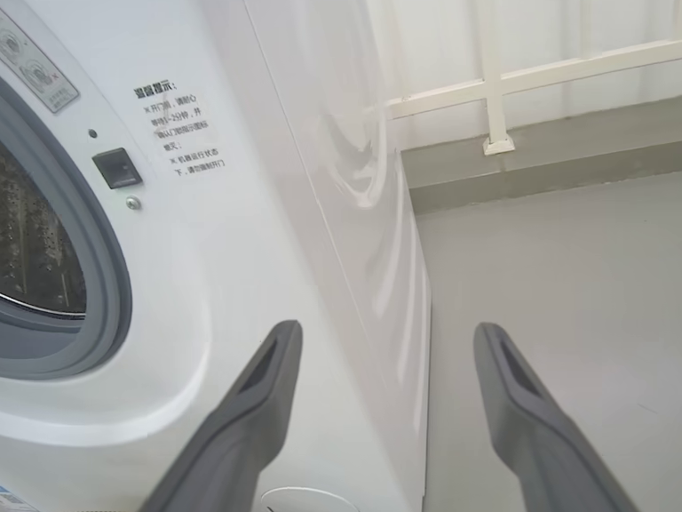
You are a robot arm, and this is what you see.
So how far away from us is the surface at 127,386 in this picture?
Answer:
15.8in from the camera.
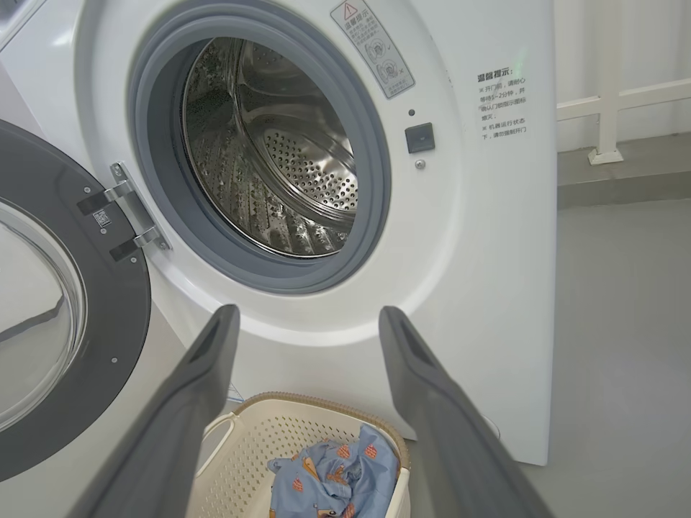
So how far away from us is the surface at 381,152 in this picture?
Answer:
12.8in from the camera.
